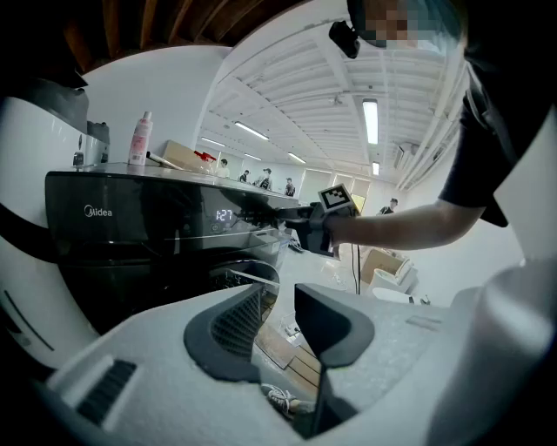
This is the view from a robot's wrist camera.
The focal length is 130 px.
What is the Euclidean distance between the spot at column 258, row 232 and the spot at column 323, row 266?
Options: 16.7 feet | 8.1 feet
8.1 feet
What is the Euclidean distance between the spot at column 285, row 182 and the spot at column 287, row 151?
Options: 4.3 feet | 2.4 feet | 7.4 feet | 12.8 feet
4.3 feet
What is the Euclidean distance between the spot at column 244, row 128 and the spot at column 257, row 100?
Options: 2.0 feet | 0.5 feet | 1.0 feet | 3.8 feet
3.8 feet
does the camera sit more than 30 feet from the spot at column 285, row 182
Options: No | Yes
No
Estimate how far from the lens the spot at column 287, row 151 is.
Options: 27.2 feet | 16.2 feet
16.2 feet
how much farther is the spot at column 323, row 266 compared to the spot at column 258, row 232
Options: 7.0 feet | 10.2 feet
7.0 feet
